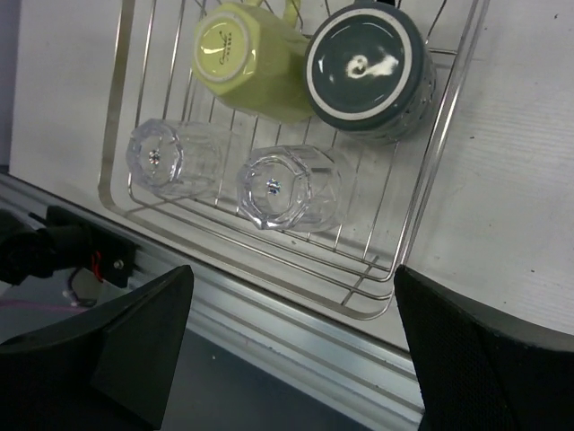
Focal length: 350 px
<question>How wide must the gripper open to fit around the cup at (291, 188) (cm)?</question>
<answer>About 6.3 centimeters.</answer>
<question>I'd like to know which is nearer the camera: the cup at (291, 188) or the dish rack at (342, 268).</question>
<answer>The cup sits closer.</answer>
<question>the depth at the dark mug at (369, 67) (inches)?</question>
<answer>Close to 8.9 inches.</answer>
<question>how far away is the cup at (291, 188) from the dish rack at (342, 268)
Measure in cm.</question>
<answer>Roughly 14.1 centimeters in a straight line.</answer>
